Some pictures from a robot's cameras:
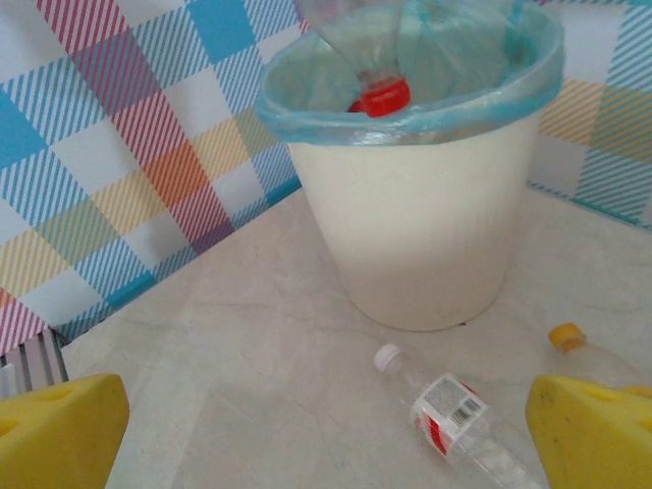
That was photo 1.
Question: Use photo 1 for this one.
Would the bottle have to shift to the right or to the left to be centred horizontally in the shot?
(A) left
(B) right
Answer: (A)

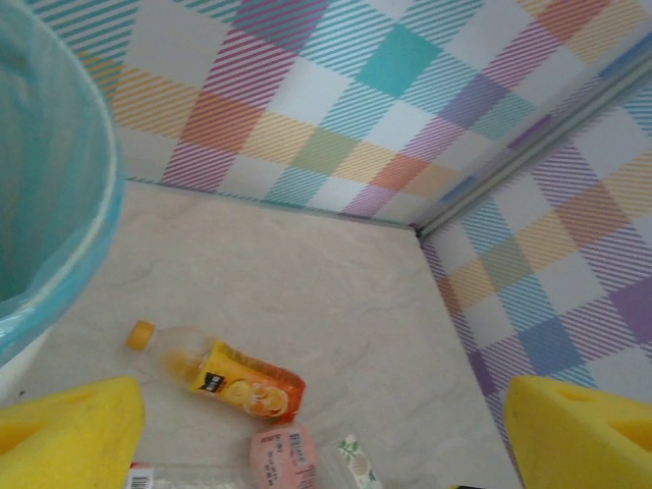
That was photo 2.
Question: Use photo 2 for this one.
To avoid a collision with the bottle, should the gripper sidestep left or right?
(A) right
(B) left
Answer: (A)

